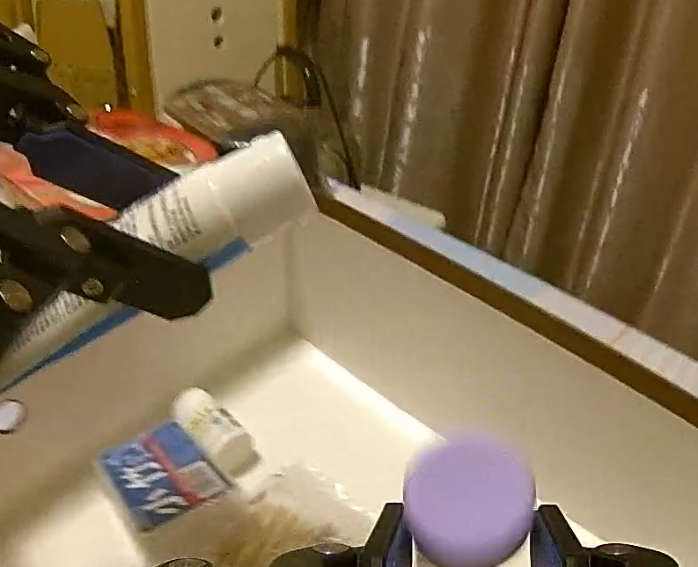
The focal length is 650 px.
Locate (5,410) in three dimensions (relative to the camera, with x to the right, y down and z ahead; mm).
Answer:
(-175, 57, 294)

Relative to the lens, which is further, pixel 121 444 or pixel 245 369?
pixel 245 369

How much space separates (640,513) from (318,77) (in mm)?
841

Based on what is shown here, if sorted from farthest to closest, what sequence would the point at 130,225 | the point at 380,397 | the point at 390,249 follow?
1. the point at 380,397
2. the point at 390,249
3. the point at 130,225

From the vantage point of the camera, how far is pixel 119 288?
155mm

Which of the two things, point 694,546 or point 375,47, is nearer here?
point 694,546

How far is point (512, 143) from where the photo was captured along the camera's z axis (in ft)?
4.632

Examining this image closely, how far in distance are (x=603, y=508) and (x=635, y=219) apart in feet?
3.838

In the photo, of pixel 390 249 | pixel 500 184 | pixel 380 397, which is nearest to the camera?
pixel 390 249

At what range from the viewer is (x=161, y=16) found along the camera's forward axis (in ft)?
3.381

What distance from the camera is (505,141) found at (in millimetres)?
1426

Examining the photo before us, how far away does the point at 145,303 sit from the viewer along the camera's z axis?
16.5cm

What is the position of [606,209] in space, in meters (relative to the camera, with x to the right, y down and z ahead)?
(0.552, -0.171, 1.345)

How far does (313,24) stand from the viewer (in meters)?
1.672

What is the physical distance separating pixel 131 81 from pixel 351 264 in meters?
0.868

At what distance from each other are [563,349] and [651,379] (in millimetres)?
43

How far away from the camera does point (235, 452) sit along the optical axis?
0.340 meters

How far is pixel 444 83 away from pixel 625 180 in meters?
0.481

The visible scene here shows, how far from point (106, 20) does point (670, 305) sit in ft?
4.280

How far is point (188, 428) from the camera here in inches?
13.43

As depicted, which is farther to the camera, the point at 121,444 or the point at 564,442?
the point at 121,444

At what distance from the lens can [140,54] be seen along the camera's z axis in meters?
1.039

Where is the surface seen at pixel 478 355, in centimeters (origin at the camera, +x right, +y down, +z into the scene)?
(6.4, 3.5, 32.0)
